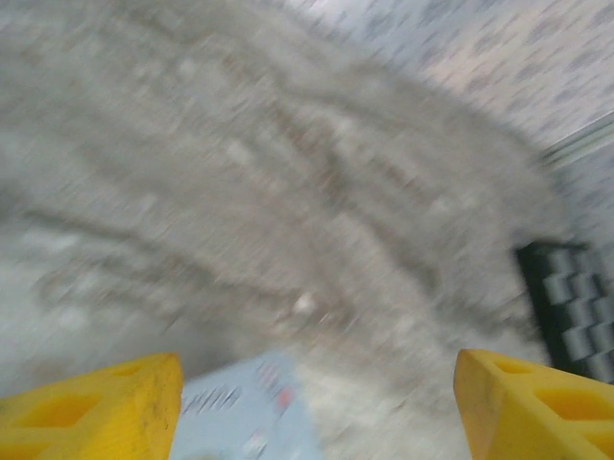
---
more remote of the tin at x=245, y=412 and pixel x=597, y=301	Pixel x=597, y=301.
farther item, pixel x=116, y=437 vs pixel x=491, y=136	Pixel x=491, y=136.
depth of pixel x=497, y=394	2.8 inches.
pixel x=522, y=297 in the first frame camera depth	22.4 inches.
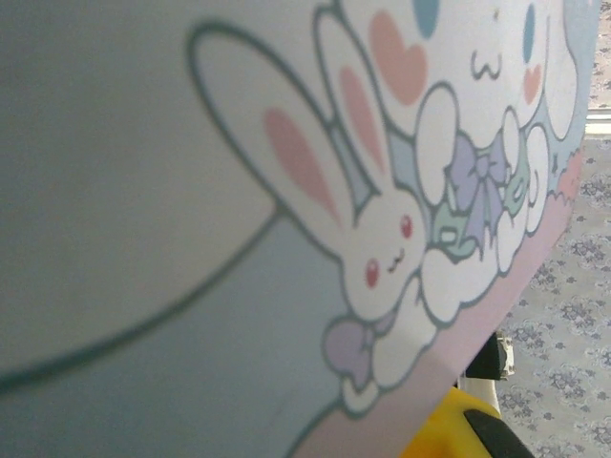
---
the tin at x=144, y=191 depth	1.5 inches.
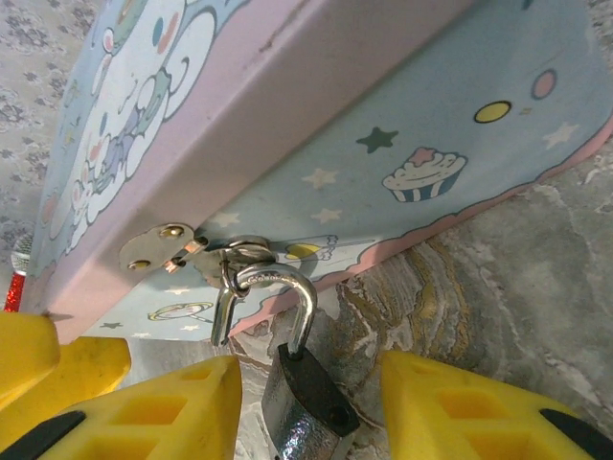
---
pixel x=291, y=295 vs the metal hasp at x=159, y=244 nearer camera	The metal hasp at x=159, y=244.
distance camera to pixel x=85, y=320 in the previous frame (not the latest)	1.4 inches.
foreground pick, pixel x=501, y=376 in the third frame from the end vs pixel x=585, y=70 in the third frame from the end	Pixel x=501, y=376 in the third frame from the end.
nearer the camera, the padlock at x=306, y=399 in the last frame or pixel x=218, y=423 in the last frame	Pixel x=218, y=423 in the last frame.
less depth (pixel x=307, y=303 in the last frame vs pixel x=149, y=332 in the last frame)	Pixel x=307, y=303 in the last frame.
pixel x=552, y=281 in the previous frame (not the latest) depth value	26.1 inches.
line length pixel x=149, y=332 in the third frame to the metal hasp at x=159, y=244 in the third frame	2.8 inches.
